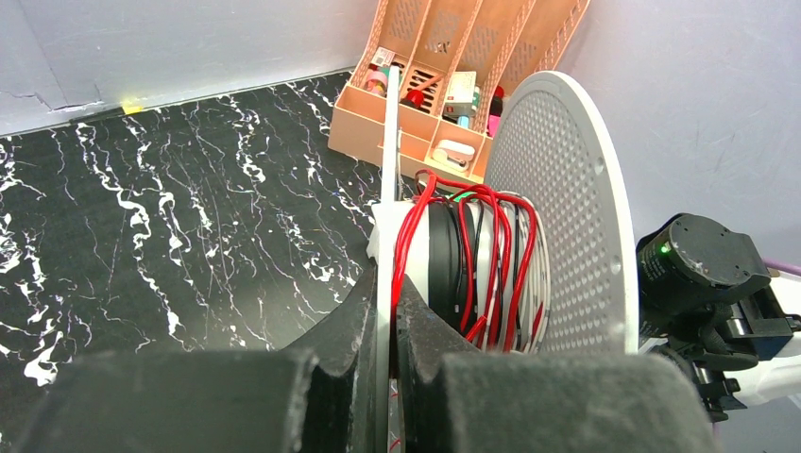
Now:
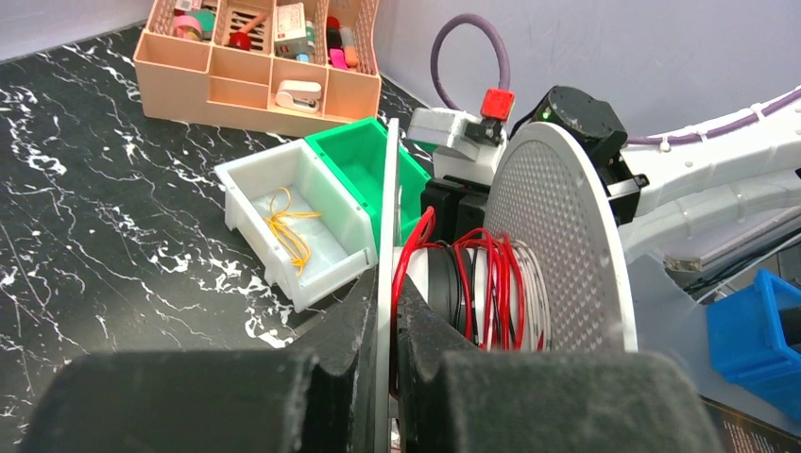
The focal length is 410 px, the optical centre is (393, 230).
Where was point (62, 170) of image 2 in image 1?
[262, 179]
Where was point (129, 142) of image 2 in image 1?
[312, 167]
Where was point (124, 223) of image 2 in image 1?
[293, 230]
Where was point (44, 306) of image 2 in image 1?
[228, 279]
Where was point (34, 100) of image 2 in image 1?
[258, 122]
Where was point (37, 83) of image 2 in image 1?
[262, 109]
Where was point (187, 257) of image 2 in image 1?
[331, 270]
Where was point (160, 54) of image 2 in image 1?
[352, 103]
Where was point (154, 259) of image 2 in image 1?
[307, 265]
